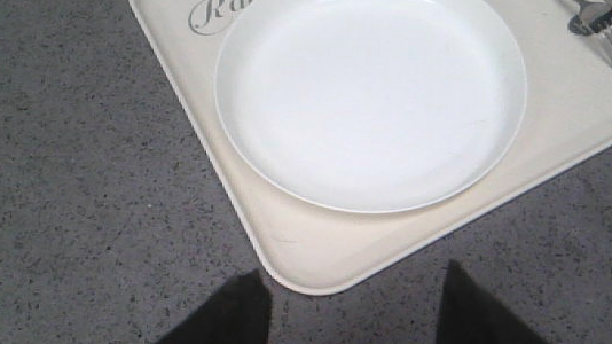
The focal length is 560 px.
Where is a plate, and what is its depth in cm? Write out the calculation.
Location: (371, 79)
Endpoints: (216, 87), (525, 87)
Apparent span = 525 - 216 = 309 px
Physical span: about 18.4 cm
Distance = focal length * physical span / apparent span = 560 * 18.4 / 309 = 33.3 cm
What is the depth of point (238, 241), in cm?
30.7
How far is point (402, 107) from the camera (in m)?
0.345
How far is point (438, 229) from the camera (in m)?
0.308
